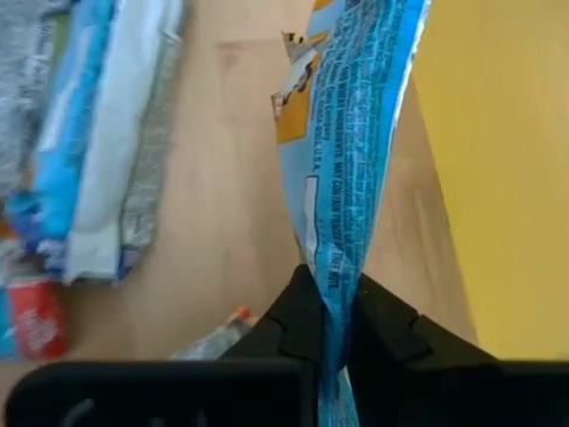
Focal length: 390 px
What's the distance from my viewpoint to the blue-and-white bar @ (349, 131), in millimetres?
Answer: 89 millimetres.
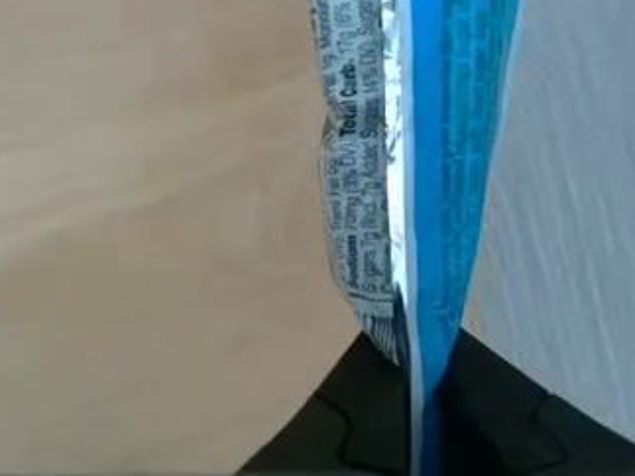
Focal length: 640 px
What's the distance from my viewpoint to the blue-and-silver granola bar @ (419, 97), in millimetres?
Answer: 77 millimetres.
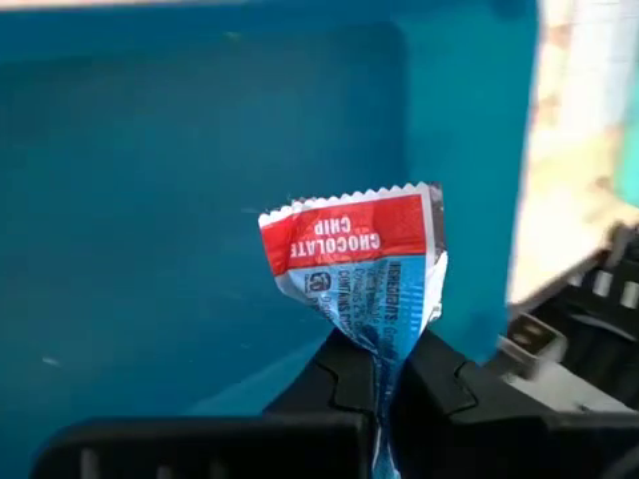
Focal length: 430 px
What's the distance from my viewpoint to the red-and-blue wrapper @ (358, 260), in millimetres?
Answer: 83 millimetres.
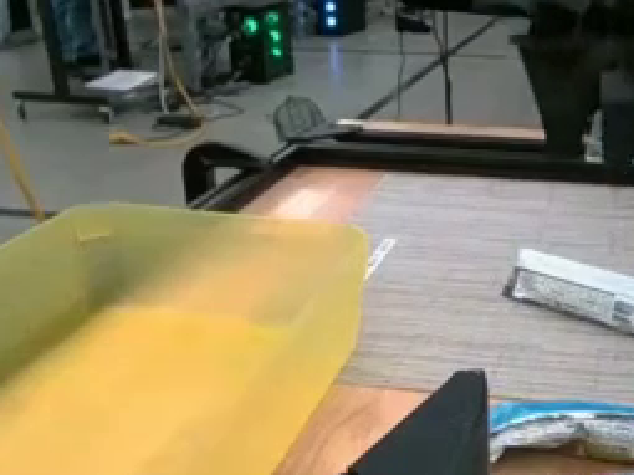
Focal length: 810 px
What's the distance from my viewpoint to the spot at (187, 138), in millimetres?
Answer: 3931 millimetres.
